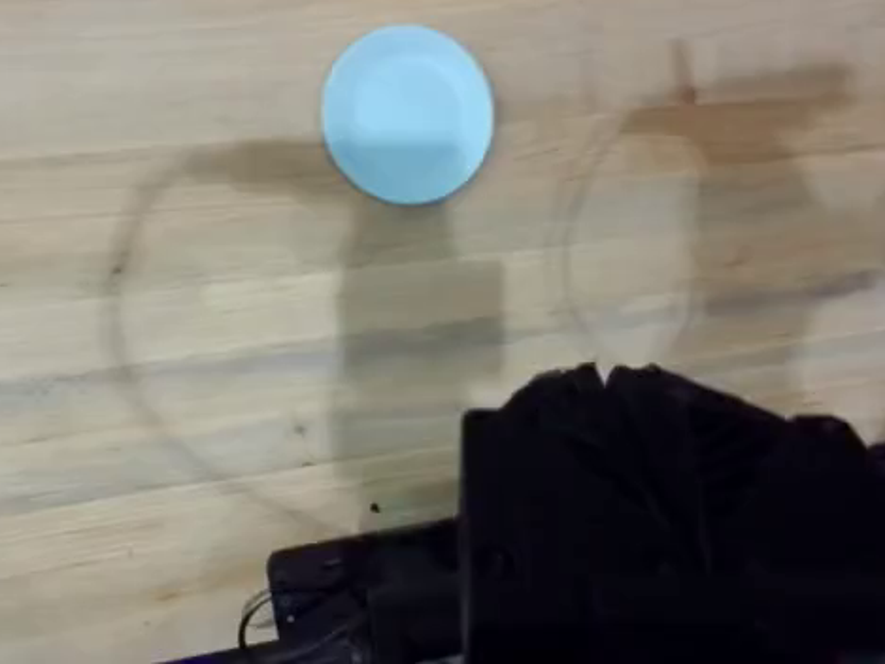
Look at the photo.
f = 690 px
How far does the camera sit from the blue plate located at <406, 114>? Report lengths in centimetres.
Roughly 46.4 centimetres
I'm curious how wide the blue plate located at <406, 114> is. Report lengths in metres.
Roughly 0.116 metres
